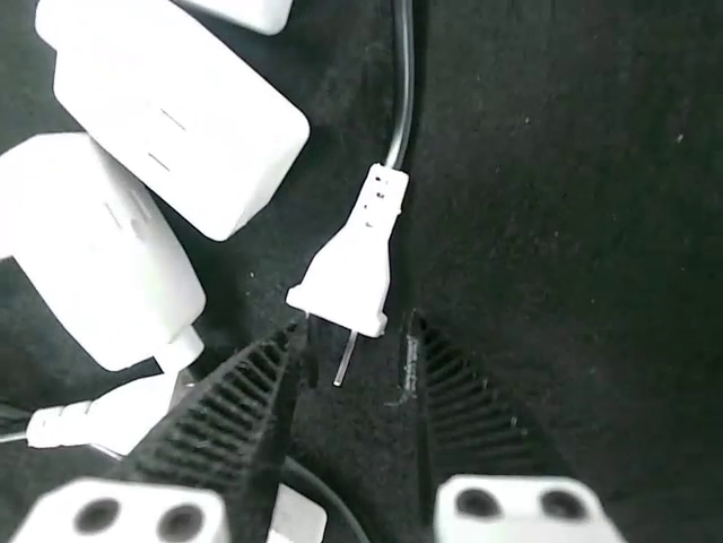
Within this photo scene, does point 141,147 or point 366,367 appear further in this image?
point 366,367

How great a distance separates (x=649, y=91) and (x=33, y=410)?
0.591ft

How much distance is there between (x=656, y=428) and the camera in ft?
0.462

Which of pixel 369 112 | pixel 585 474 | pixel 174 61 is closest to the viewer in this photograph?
pixel 174 61

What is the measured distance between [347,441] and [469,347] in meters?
0.044

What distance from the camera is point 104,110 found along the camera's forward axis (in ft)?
0.349

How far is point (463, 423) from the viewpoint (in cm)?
9.3

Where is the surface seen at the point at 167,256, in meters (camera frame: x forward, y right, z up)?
(0.121, -0.044, 0.002)

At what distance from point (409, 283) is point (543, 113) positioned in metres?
0.052

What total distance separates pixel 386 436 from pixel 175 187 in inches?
3.43

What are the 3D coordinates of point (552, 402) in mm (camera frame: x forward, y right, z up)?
(140, 54, -37)

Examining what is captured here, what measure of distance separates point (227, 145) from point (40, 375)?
9.1 centimetres

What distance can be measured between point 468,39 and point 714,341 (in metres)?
0.100

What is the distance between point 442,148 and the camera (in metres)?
0.124

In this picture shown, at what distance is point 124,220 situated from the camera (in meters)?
0.113

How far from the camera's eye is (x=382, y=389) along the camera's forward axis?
0.462ft

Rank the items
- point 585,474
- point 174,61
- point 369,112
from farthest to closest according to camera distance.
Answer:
point 585,474, point 369,112, point 174,61

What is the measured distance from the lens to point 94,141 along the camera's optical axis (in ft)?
0.370

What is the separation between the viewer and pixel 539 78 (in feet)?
0.393

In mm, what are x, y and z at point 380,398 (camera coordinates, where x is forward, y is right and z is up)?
(142, 7, -37)

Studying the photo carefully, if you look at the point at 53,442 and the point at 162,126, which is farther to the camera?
the point at 53,442

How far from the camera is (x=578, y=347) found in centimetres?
13.6

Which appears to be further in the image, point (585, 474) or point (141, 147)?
point (585, 474)
